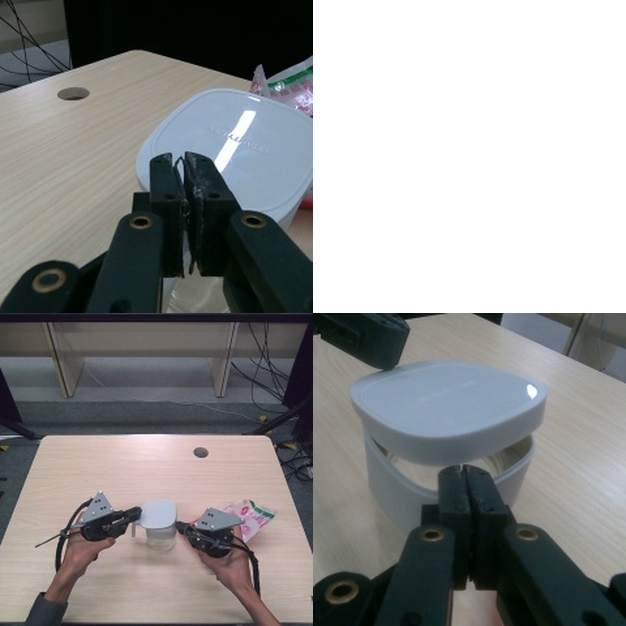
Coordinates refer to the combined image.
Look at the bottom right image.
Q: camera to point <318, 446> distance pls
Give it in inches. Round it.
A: 10in.
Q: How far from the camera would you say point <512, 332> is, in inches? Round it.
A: 21in.
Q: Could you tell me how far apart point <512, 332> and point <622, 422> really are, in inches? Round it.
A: 11in.
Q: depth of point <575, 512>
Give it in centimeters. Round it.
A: 25cm.
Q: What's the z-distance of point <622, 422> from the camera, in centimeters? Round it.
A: 37cm.
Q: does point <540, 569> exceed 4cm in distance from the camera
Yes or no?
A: Yes.
